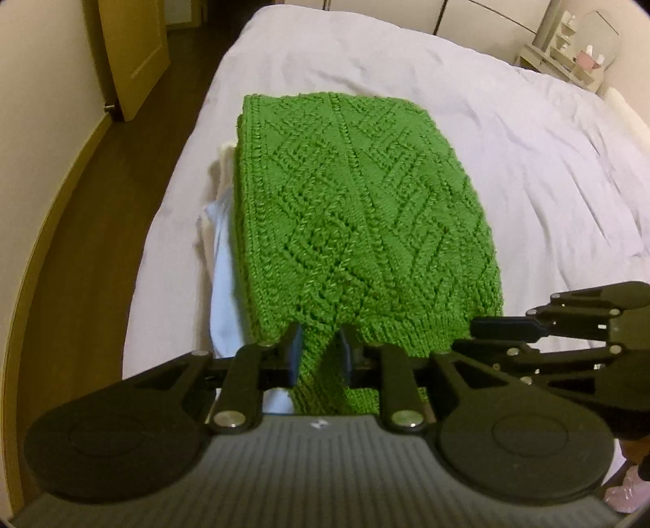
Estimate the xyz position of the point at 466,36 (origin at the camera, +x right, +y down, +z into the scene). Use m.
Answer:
(1.127, -1.697, 1.644)

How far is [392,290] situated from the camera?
17.2 centimetres

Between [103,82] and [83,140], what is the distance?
1.256 ft

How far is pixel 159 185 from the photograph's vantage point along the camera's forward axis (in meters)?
1.154

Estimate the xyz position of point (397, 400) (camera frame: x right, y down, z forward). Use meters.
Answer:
(0.019, 0.036, 0.067)

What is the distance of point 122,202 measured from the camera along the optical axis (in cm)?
109.1

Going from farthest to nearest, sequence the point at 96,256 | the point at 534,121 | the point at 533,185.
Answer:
the point at 96,256 → the point at 534,121 → the point at 533,185

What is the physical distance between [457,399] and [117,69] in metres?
1.905

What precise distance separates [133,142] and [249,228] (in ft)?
5.117

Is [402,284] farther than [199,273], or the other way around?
[199,273]

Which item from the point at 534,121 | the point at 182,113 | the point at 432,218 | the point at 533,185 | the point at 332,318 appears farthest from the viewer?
the point at 182,113

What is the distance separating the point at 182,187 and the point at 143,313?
0.503ft

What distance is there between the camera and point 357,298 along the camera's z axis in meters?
0.167

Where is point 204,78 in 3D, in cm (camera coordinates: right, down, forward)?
(-75.5, -116.8, 161.7)

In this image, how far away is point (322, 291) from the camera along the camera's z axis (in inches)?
6.51

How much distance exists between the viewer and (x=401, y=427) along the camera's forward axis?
56 mm

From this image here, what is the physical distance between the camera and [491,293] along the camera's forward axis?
184 mm

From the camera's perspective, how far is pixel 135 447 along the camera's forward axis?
0.141 ft

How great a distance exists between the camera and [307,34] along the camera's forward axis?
58.0 cm

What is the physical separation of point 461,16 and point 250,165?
243.5 centimetres

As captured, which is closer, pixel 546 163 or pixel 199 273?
pixel 199 273

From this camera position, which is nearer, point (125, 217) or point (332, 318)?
point (332, 318)

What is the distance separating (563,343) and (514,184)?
29.3cm
